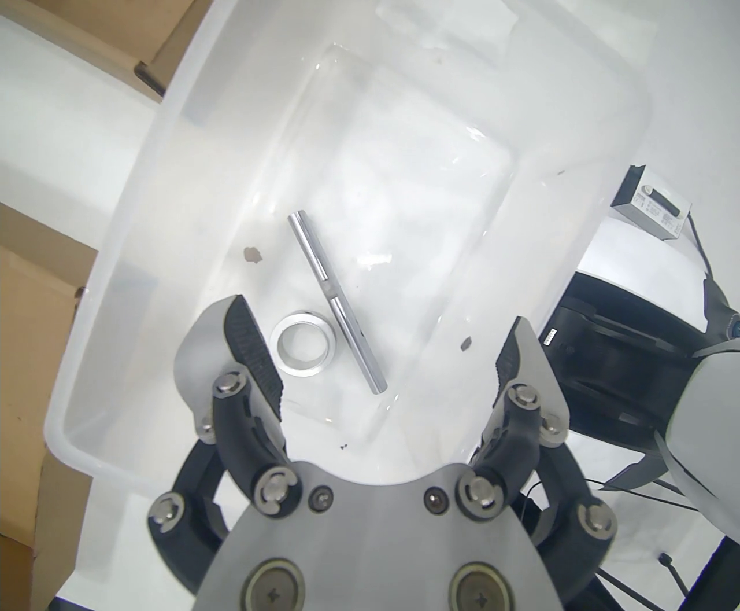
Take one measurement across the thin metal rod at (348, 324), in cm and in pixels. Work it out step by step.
Actual size: about 15.7 cm
Edge pixels: (295, 212), (380, 393)
Apparent size = sqrt((380 - 295)^2 + (393 - 212)^2) = 200 px
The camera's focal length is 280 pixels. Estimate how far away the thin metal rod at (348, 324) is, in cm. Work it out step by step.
Depth = focal length * actual size / apparent size = 280 * 15.7 / 200 = 22.0 cm
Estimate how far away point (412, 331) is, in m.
0.230
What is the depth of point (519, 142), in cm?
21.4
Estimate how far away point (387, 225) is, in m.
0.217
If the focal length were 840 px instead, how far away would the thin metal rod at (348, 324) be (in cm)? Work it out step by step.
Depth = focal length * actual size / apparent size = 840 * 15.7 / 200 = 65.9 cm
